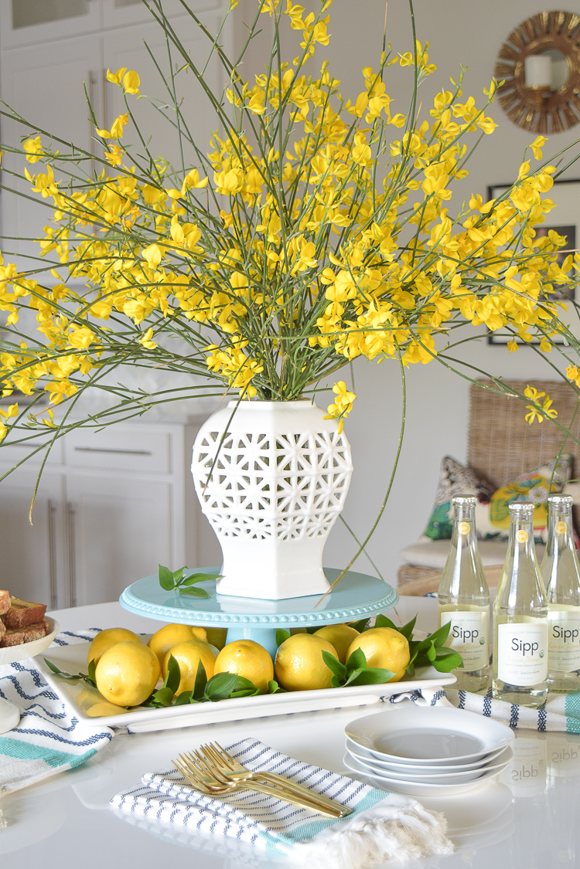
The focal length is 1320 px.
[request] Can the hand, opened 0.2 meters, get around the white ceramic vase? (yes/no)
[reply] yes
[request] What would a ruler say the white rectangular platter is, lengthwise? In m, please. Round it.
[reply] 0.4
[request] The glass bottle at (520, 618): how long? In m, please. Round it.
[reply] 0.2
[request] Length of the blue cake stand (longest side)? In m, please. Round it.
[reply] 0.3
